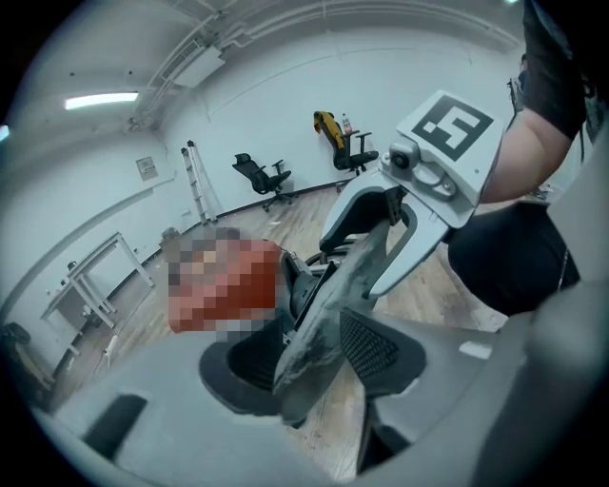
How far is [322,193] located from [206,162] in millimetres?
2708

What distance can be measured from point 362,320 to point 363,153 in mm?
2182

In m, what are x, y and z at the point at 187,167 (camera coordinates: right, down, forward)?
(-2.913, -1.787, 2.643)

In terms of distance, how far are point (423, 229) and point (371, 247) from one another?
49mm

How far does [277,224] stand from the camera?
1.643m

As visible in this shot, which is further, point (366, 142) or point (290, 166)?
point (290, 166)

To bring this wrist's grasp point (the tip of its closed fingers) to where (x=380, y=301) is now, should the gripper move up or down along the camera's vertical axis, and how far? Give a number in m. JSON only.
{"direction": "down", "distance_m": 0.182}

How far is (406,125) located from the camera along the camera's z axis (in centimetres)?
9.7

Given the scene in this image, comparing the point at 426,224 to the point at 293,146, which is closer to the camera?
the point at 426,224

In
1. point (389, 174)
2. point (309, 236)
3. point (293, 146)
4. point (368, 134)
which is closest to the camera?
point (389, 174)

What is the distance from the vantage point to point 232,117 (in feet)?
6.646

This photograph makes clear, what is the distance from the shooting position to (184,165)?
2667 mm

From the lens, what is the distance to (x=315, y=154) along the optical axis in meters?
2.210

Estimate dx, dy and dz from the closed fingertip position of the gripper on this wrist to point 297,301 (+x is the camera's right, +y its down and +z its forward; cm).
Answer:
(-2.1, 1.9, 5.4)

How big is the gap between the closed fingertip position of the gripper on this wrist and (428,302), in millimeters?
573

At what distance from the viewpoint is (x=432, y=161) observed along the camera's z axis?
9.0 centimetres

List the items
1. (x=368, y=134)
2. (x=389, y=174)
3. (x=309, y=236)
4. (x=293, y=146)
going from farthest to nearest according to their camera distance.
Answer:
1. (x=293, y=146)
2. (x=368, y=134)
3. (x=309, y=236)
4. (x=389, y=174)

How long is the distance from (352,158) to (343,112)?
3.003 ft

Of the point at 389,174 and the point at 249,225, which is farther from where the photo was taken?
the point at 249,225

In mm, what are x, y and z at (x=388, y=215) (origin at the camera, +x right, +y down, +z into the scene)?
(93, -30, 153)

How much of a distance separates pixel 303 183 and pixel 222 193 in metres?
1.944

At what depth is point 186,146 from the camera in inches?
93.00

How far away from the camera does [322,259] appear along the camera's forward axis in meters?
0.728

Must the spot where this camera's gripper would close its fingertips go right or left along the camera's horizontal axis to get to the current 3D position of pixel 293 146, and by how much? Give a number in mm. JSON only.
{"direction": "left", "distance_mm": 265}

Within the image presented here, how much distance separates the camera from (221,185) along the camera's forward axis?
2837mm

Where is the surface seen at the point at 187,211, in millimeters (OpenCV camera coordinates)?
(-3419, -852, 3335)

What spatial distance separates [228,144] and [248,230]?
6.738 feet
